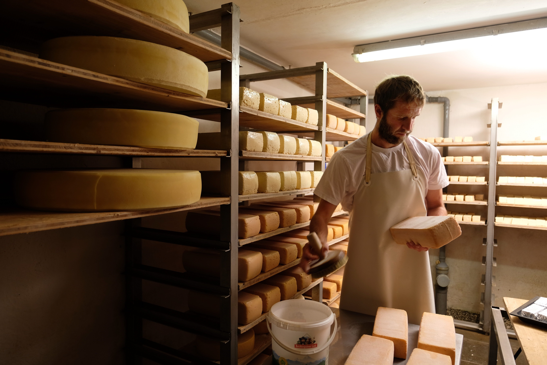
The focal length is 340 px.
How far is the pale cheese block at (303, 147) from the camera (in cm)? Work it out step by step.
Edges: (302, 138), (302, 155)
Real size ≈ 12.7 cm
Apparent size = 155 - 138 = 17 px
Distance from the camera = focal length × real size / apparent size = 340 × 12.7 / 17 = 254.0 cm
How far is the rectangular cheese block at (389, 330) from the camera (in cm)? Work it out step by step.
Edges: (394, 308), (395, 357)
Real size ≈ 20.9 cm
Apparent size = √((395 - 394)² + (357 - 308)²) = 49 px
Distance from the camera = focal length × real size / apparent size = 340 × 20.9 / 49 = 145.0 cm
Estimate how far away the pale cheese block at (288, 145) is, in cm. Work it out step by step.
Edges: (287, 135), (287, 154)
Real size ≈ 13.1 cm
Apparent size = 154 - 135 = 19 px
Distance from the camera = focal length × real size / apparent size = 340 × 13.1 / 19 = 234.4 cm
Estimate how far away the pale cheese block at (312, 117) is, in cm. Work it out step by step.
Edges: (312, 108), (312, 124)
Real size ≈ 13.1 cm
Apparent size = 124 - 108 = 16 px
Distance from the camera = focal length × real size / apparent size = 340 × 13.1 / 16 = 278.4 cm
